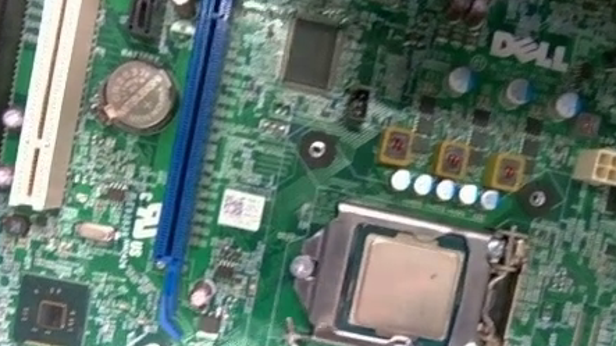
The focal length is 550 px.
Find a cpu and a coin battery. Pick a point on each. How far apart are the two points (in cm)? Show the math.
Cpu: at (408, 284), depth ≈ 17.8 cm
Coin battery: at (138, 96), depth ≈ 16.6 cm
Offset in the image plane ≈ 10.1 cm
Depth offset = 17.8 - 16.6 = 1.2 cm
Distance = sqrt(offset in the image plane^2 + depth offset^2) = sqrt(10.1^2 + 1.2^2) = 10.2 cm
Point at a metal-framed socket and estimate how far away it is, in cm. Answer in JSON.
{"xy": [488, 305], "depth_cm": 18.3}
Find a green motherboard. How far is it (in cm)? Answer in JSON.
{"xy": [323, 122], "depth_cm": 17.7}
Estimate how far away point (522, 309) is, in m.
0.188
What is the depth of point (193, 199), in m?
0.171
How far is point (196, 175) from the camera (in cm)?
17.0
